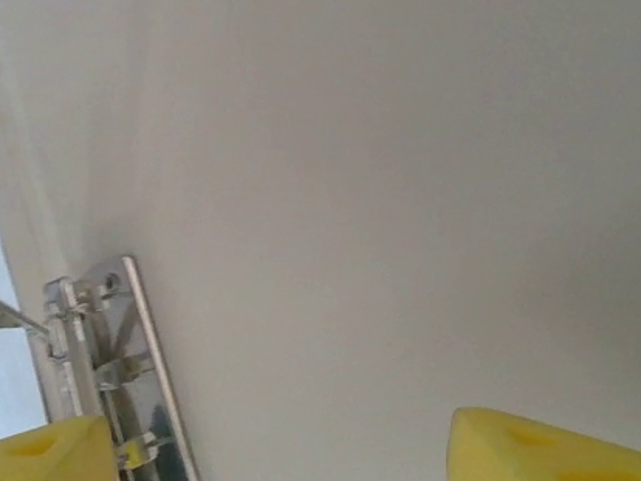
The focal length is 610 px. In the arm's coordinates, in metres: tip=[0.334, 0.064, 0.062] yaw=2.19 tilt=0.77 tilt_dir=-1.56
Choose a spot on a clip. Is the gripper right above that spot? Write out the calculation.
Clip: pixel (129, 436)
Spot straight below the gripper: (416, 369)
Error right in the image ≈ -0.094 m
Error up in the image ≈ -0.036 m
Image right, in the arm's axes = (cos(yaw), sin(yaw)) = (cos(2.19), sin(2.19)) = (-0.580, 0.814)
Image up, in the arm's axes = (-sin(yaw), cos(yaw)) = (-0.814, -0.580)
Move = error right × image right + error up × image up = -0.094 × (-0.580, 0.814) + (-0.036) × (-0.814, -0.580) = (0.084, -0.056) m
Target = tip + move = (0.334, 0.064) + (0.084, -0.056) = (0.418, 0.008) m
Length of the move = √(0.084² + (-0.056)²) = 0.101 m
Lined up (within 0.02 m)? 0.101 ≥ 0.02, so no
